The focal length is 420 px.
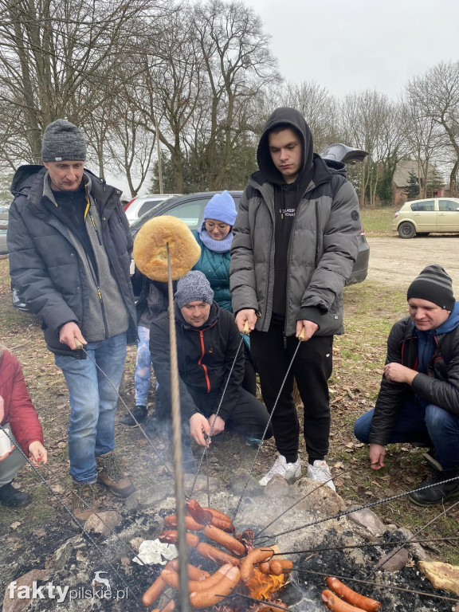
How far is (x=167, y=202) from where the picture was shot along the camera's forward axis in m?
5.89

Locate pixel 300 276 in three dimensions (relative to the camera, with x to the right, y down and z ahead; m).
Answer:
(0.38, -0.16, 2.25)

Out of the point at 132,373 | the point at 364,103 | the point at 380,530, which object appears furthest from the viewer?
the point at 364,103

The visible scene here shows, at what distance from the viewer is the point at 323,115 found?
30547 millimetres

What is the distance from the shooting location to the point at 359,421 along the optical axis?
3020 millimetres

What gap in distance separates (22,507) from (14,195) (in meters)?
1.90

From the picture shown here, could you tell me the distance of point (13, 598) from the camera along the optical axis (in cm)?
183

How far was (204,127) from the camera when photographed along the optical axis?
25500 millimetres

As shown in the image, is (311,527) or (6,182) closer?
(311,527)

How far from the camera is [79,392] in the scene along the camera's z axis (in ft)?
7.77

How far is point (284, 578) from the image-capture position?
1842 mm

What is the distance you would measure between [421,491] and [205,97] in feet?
85.3

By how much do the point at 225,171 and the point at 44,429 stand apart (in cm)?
2353

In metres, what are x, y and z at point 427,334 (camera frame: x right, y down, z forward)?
(1.19, 0.17, 2.51)

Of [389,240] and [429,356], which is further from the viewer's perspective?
[389,240]

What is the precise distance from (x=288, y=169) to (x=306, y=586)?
2022 millimetres

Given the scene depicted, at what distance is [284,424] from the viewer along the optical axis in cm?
261

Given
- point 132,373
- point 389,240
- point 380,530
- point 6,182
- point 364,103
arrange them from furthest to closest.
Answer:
point 364,103, point 6,182, point 389,240, point 132,373, point 380,530

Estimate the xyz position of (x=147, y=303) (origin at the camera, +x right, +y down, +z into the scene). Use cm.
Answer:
(-73, -2, 369)

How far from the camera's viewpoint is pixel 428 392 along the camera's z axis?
2396 millimetres

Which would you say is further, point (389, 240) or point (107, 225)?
point (389, 240)

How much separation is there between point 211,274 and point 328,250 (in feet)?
4.89

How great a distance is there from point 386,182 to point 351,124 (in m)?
5.57
